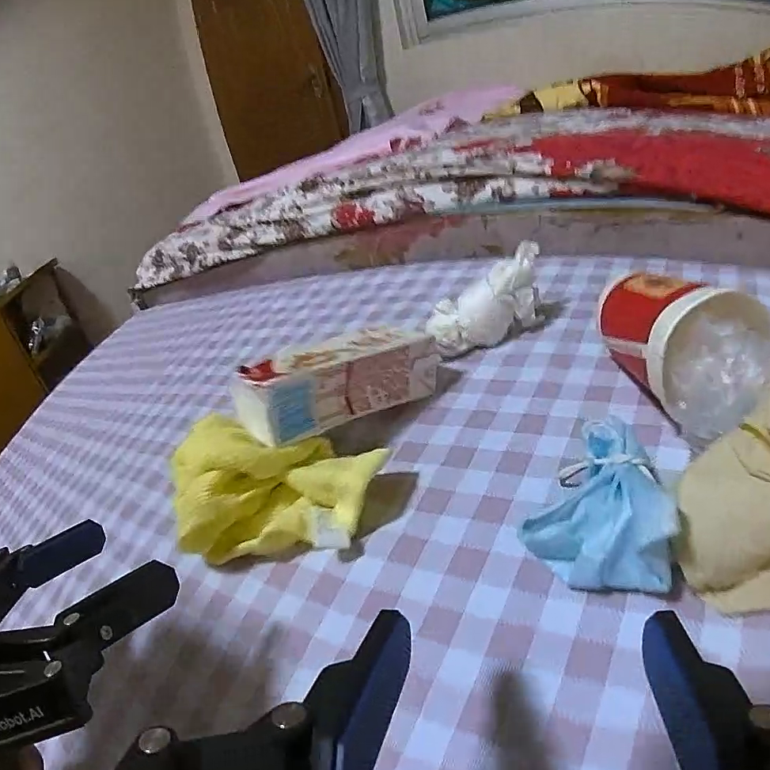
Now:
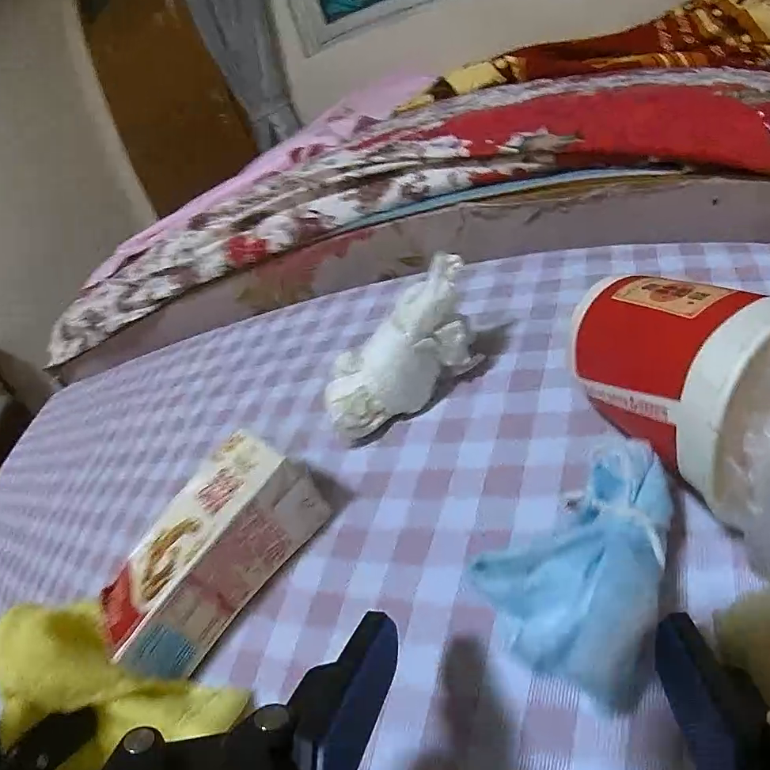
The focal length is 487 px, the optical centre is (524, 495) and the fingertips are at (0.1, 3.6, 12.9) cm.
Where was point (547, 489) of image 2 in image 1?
[575, 397]
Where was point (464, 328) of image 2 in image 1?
[534, 295]
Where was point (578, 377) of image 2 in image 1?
[601, 334]
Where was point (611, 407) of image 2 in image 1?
[618, 349]
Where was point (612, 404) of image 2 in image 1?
[616, 350]
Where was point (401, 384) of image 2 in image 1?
[486, 322]
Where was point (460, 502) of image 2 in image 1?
[515, 398]
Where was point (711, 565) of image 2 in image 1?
[670, 449]
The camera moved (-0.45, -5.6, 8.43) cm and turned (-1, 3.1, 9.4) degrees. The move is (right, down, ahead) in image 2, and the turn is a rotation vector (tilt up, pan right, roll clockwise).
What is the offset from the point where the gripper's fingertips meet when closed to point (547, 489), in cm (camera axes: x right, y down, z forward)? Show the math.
Match in image 1: (575, 397)
Lens distortion: small
With the camera's turn undone = (575, 397) rotated by (1, -3.1, -9.4) degrees = (531, 384)
Disparity in y = 384 − 489 = -105 px
Pixels from centre = 384 − 495 = -111 px
Depth = (focal length × move down − pixels from centre × move ahead) / disparity = (487 × (-5.6) − (-111) × 8.43) / (-105) = (-2727.2 − (-935.73)) / (-105) = -1791.47 / (-105) = 17.1 cm
Right of the camera = (x − centre x) × depth / focal length = (547 − 524) × 17.1 / 487 = 0.8 cm
Down from the camera = (y − centre y) × depth / focal length = (489 − 495) × 17.1 / 487 = -0.2 cm
From the fingertips = (right, down, depth) − fingertips = (0.8, -0.2, 17.1) − (0.1, 3.6, 12.9) = (0.7, -3.8, 4.2) cm
Between the fingers? no
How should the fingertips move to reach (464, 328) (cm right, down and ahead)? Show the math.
Match in image 1: (534, 295)
Lens distortion: too large to triangulate
Depth ≈ 20.8 cm
Right of the camera ≈ -2.7 cm
Down from the camera ≈ -7.5 cm
From the fingertips = (right, down, depth) − fingertips = (-2.7, -7.5, 20.8) − (0.1, 3.6, 12.9) = (-2.8, -11.1, 7.9) cm
Between the fingers? no
